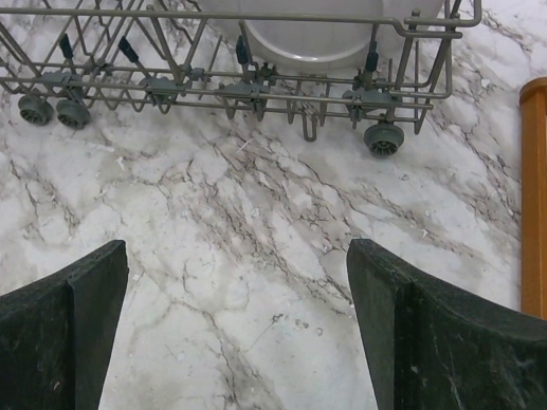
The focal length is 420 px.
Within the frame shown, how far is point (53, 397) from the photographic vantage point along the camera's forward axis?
0.091 meters

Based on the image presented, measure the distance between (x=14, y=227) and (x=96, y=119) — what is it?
144 millimetres

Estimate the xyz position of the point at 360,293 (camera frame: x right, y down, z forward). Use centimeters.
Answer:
(2.8, 2.8, 13.5)

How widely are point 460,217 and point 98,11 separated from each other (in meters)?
0.345

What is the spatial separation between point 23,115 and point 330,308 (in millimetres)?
385

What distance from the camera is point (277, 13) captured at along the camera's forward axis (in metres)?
0.281

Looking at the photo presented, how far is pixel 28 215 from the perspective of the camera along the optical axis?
1.340ft

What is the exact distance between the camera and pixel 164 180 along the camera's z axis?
1.365 feet

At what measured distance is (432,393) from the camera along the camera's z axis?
0.084m

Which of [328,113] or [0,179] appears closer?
[328,113]

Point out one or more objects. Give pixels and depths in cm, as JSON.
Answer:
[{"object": "table", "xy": [234, 193], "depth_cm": 40.4}]

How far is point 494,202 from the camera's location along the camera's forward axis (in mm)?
382

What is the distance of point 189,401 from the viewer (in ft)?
1.058

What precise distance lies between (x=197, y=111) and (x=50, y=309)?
38.7cm

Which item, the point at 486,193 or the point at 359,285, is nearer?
the point at 359,285

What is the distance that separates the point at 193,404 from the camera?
1.054 ft

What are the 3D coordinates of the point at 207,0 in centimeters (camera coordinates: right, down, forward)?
(-5.3, -16.4, 32.7)
